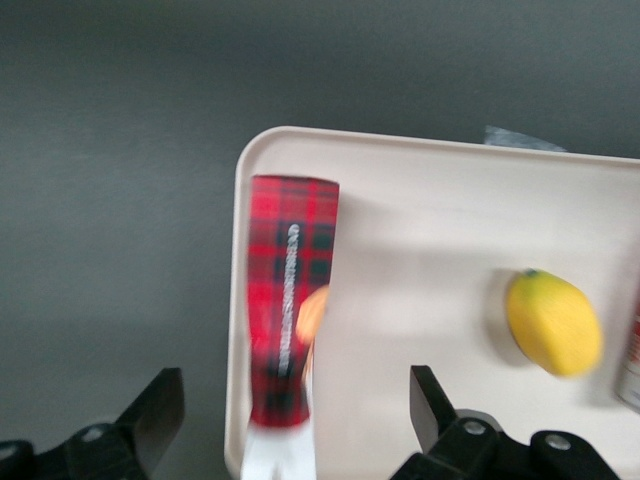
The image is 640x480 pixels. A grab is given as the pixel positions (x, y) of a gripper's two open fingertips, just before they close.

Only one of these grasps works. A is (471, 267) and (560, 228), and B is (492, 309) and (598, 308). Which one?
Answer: B

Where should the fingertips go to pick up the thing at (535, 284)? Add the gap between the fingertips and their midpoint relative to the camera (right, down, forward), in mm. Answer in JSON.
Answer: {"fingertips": [[502, 356], [589, 278]], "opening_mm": 90, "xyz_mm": [170, 55, 294]}

